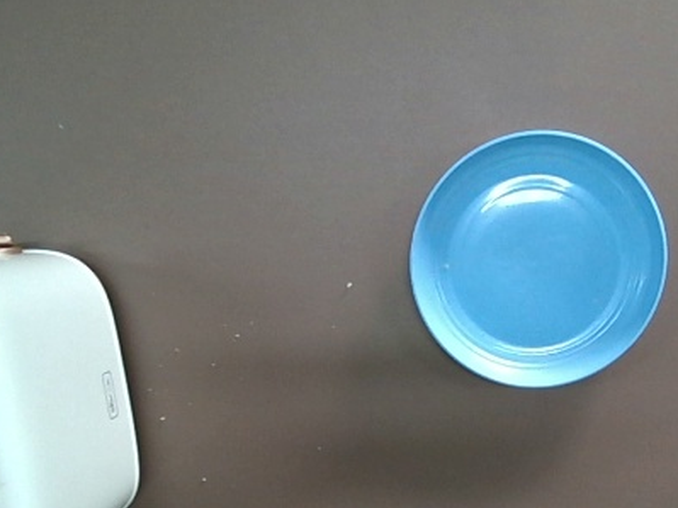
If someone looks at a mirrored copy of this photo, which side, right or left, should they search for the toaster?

Right

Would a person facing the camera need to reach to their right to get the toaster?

Yes

